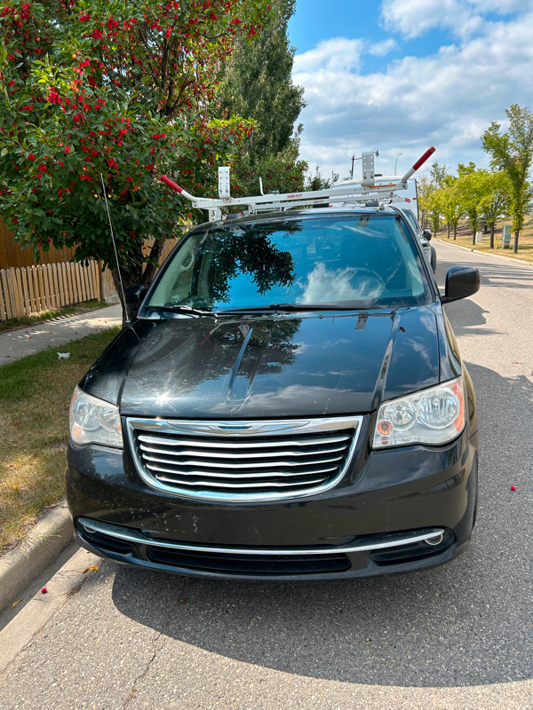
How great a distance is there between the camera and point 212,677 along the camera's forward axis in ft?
7.41

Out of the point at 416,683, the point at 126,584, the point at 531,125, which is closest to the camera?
the point at 416,683

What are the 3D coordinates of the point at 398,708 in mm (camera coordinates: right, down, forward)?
(486, 1303, 2066)

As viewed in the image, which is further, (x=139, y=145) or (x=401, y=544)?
(x=139, y=145)

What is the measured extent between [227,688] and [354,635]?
0.60m

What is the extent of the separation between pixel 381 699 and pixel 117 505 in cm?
129

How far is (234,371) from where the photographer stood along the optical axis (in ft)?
8.51

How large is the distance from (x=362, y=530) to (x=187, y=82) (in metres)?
7.18

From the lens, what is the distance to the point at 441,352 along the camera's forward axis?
2648 millimetres

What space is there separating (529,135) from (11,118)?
101ft

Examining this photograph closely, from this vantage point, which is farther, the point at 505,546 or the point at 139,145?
the point at 139,145

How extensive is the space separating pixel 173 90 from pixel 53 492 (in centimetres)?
604

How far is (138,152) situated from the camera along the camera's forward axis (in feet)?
17.4

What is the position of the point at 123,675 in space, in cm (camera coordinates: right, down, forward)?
(-58, 131, 230)

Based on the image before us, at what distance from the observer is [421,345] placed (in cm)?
268

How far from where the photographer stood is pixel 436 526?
2303mm

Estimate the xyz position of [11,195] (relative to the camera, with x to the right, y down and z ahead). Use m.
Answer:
(-2.36, -1.48, 5.20)

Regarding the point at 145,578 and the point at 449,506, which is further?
the point at 145,578

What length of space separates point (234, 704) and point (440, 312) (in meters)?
2.13

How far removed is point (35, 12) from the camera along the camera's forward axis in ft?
20.3

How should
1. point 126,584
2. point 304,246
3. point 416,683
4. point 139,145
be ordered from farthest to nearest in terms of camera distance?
1. point 139,145
2. point 304,246
3. point 126,584
4. point 416,683

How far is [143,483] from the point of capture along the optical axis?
238 cm

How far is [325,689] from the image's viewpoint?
2.17 metres
